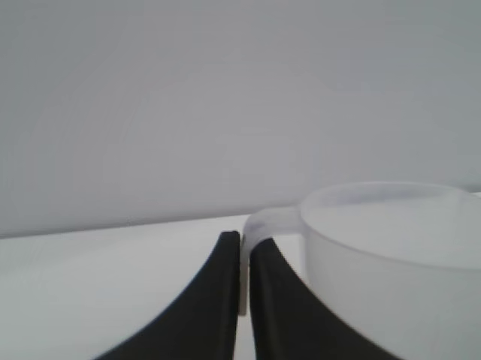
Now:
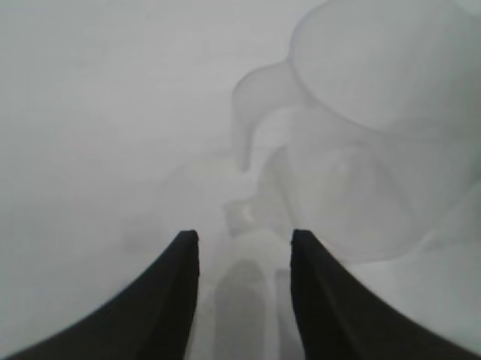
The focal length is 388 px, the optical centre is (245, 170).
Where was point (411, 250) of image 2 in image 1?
out of view
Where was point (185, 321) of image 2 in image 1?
on the gripper
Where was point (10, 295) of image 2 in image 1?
out of view
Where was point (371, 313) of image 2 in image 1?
on the gripper
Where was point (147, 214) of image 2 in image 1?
out of view
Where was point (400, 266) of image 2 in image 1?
out of view
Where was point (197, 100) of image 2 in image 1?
out of view
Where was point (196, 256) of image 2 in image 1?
on the gripper
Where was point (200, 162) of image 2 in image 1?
out of view
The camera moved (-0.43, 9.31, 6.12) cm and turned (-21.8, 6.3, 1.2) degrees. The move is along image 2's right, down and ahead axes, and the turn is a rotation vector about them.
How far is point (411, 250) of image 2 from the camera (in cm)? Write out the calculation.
Same point in image 1: out of view, so can't triangulate
Depth ~ 15.5 cm
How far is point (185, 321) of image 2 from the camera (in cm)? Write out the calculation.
Same point in image 1: it moves with the camera, so can't triangulate
Depth ~ 10.2 cm
